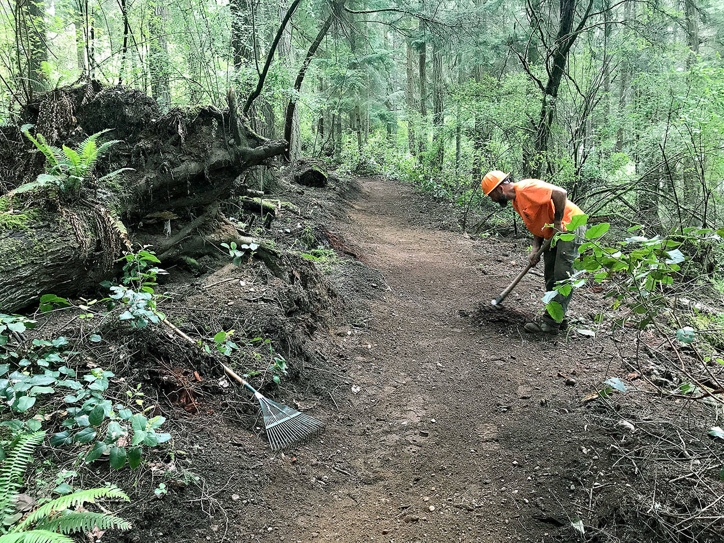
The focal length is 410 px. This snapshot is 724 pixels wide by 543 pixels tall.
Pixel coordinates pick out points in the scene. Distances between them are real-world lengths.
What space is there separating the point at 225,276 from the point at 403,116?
22005 millimetres

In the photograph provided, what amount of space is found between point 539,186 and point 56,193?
16.9ft

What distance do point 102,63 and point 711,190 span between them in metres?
10.3

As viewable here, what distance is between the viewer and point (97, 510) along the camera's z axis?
7.53 ft

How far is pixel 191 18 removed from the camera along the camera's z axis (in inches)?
271

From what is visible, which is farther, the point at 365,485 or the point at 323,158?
the point at 323,158

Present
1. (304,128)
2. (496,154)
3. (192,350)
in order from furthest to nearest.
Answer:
(304,128)
(496,154)
(192,350)

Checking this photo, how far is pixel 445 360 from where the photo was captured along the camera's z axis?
504 centimetres

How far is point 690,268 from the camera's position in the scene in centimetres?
738

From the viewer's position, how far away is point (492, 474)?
3.24m

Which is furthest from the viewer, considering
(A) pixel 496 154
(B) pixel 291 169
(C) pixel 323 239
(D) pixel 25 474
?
(B) pixel 291 169

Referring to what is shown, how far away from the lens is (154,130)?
15.2ft

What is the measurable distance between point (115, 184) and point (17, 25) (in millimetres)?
2290

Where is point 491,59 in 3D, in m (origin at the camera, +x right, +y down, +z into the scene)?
(4.36, -7.12, 13.84)

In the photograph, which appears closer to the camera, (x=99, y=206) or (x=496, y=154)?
(x=99, y=206)

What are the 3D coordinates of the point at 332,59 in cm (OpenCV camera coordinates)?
(-111, -795, 1541)

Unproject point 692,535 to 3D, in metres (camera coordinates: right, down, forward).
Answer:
(1.90, 1.52, 2.36)

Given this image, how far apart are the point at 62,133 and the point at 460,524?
5015mm

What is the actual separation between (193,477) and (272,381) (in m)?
1.27

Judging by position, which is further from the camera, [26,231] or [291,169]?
[291,169]

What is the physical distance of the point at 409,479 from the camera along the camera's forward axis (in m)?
3.34

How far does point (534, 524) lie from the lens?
9.04 ft

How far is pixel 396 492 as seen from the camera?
10.6 ft
